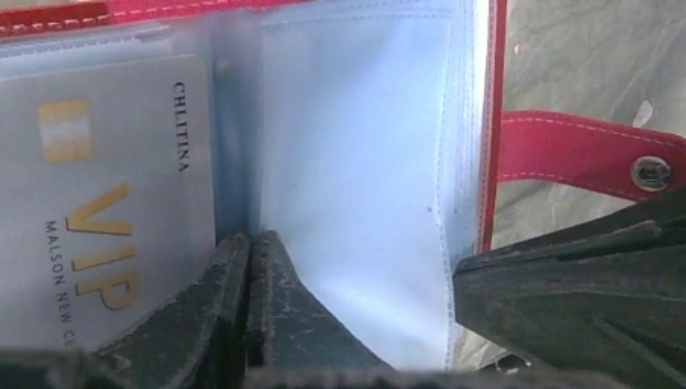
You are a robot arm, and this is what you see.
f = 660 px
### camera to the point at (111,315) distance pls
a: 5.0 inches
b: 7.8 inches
a

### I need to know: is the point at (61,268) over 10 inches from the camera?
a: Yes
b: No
b

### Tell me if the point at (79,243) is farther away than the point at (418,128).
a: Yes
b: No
b

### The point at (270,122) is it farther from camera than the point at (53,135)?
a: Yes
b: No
a

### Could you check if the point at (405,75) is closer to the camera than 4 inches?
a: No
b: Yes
a

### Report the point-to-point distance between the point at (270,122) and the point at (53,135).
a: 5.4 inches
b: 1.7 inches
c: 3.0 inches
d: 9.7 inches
b

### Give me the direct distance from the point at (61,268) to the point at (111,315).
0.6 inches

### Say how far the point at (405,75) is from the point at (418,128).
0.5 inches

